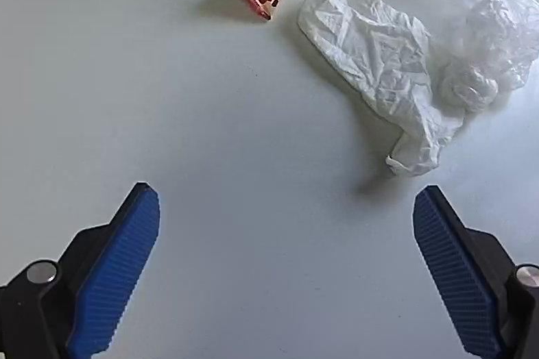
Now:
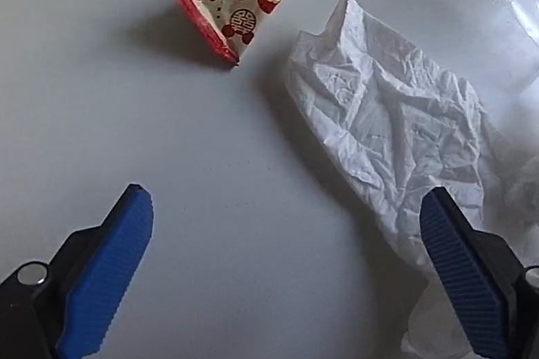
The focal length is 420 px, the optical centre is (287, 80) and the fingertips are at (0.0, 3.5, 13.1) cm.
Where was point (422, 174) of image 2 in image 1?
[389, 69]
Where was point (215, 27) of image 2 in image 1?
out of view
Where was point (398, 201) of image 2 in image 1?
[375, 84]
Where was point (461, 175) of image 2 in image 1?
[413, 67]
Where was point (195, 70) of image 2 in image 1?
[243, 23]
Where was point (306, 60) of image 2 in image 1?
[311, 10]
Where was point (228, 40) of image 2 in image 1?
[263, 5]
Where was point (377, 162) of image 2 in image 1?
[359, 64]
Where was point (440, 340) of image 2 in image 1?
[416, 158]
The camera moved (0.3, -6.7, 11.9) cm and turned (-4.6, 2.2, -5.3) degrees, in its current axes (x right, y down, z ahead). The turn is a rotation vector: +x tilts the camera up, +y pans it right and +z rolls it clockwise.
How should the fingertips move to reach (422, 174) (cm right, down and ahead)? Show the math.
Match in image 1: (389, 69)
Lens distortion: small
Without the rotation = (389, 69) rotated by (4.6, -2.2, 5.3) degrees = (375, 44)
Disparity in y = 44 − 174 = -130 px
Pixels from centre = 44 − 80 = -36 px
Depth = (focal length × move down − pixels from centre × move ahead) / disparity = (420 × (-6.7) − (-36) × 11.9) / (-130) = (-2814 − (-428.4)) / (-130) = -2385.6 / (-130) = 18.4 cm
Right of the camera ≈ 6.2 cm
Down from the camera ≈ 4.3 cm
Offset = (right, down, depth) − fingertips = (6.2, 4.3, 18.4) − (0.0, 3.5, 13.1) = (6.2, 0.8, 5.3) cm
Between the fingers? no
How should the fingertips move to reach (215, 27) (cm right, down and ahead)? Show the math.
Match in image 1: out of view, so can't triangulate
Depth by eye ≈ 18.8 cm
Right of the camera = (x − centre x) × depth / focal length = (215 − 287) × 18.8 / 420 = -3.2 cm
Down from the camera = (y − centre y) × depth / focal length = (27 − 80) × 18.8 / 420 = -2.4 cm
Offset = (right, down, depth) − fingertips = (-3.2, -2.4, 18.8) − (0.0, 3.5, 13.1) = (-3.2, -5.9, 5.7) cm
Between the fingers? no
